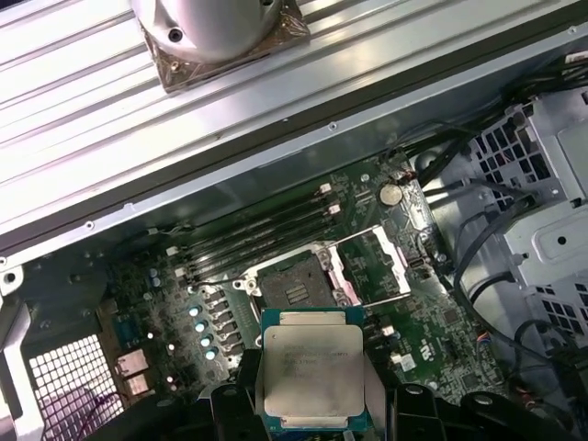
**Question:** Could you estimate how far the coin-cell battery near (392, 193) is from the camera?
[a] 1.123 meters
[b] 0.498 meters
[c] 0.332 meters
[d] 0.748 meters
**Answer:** c

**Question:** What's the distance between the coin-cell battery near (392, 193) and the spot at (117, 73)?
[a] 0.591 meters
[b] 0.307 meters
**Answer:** b

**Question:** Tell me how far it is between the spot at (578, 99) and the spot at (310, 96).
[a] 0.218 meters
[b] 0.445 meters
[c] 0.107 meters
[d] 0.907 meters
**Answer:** a

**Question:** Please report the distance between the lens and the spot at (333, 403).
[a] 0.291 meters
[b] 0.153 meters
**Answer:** b

